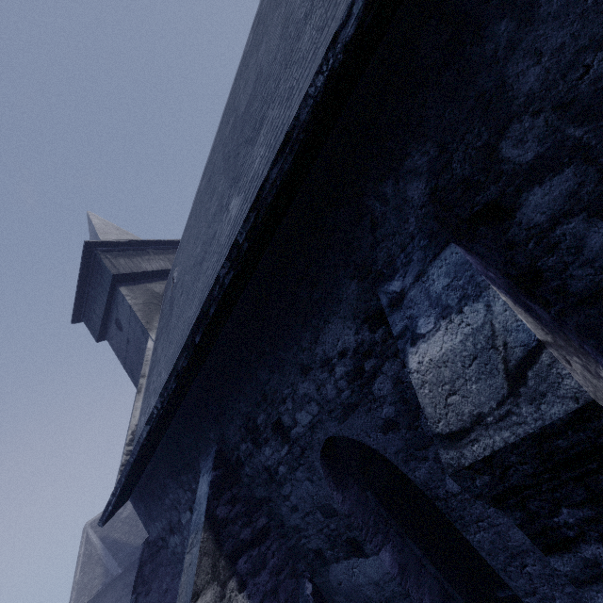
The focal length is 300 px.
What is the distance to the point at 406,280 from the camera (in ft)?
7.32

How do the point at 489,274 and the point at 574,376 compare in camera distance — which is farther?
the point at 489,274

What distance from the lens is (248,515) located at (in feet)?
13.6

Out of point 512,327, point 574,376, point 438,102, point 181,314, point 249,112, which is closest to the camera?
point 574,376

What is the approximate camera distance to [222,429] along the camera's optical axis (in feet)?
14.5

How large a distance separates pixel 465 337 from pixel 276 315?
2.10 metres

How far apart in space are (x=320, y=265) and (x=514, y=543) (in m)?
2.75

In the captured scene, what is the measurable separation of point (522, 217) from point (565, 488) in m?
1.53

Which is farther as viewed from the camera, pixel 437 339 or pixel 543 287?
pixel 543 287

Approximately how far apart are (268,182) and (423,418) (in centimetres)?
238

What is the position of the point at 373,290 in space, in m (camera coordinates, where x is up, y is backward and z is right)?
(0.09, -2.63, 0.63)

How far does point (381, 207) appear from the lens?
245 centimetres

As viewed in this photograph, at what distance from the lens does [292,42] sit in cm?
363

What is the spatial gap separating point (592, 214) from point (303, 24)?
138 inches

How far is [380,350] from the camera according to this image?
8.90ft

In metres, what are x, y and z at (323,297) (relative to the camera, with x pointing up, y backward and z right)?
(0.04, -2.95, 0.22)

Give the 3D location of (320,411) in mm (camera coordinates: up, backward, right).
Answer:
(-1189, -3266, 209)

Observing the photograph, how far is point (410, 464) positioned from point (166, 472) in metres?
5.11

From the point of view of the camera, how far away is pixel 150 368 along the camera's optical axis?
356 inches

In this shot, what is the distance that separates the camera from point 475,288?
1657mm

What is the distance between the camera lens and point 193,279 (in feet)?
19.3

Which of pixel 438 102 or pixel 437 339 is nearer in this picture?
pixel 437 339

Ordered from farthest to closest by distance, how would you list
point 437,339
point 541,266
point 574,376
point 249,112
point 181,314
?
1. point 181,314
2. point 249,112
3. point 541,266
4. point 437,339
5. point 574,376
